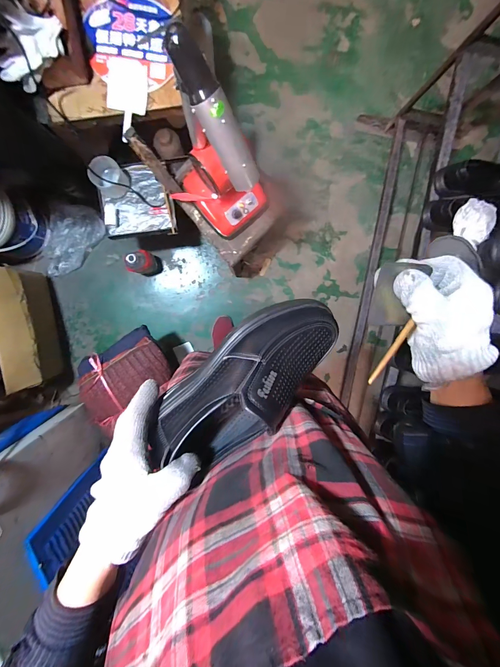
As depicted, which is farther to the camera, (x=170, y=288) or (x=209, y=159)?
(x=170, y=288)

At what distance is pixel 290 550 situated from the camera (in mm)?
168

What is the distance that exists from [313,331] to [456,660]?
253mm

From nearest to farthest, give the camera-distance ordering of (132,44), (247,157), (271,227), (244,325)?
(244,325)
(247,157)
(132,44)
(271,227)

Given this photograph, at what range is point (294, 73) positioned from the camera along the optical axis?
1317 millimetres

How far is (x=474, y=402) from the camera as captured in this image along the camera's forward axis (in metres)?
0.260

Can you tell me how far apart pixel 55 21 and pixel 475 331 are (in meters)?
0.988

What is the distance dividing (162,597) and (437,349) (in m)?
0.285

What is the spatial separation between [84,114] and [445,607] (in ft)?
3.438

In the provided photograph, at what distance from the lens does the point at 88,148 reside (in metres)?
1.077

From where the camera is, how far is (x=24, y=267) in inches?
47.24

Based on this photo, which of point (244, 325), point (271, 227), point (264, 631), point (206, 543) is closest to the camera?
point (264, 631)

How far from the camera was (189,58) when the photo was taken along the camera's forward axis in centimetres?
44.1

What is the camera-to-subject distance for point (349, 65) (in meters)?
1.311

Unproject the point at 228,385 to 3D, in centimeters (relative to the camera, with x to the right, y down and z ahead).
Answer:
(-2.2, 5.4, 29.8)

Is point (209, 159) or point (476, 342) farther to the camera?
point (209, 159)

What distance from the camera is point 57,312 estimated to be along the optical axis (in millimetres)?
1274

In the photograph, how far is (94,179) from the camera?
91.3 cm

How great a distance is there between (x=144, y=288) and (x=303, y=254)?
0.739 meters

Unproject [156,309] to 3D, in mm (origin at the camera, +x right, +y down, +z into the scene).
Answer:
(-420, -106, 1279)

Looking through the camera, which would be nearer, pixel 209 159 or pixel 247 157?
pixel 247 157

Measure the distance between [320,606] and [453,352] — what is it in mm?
218

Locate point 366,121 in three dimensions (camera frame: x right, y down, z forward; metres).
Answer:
(0.536, -0.971, 1.306)
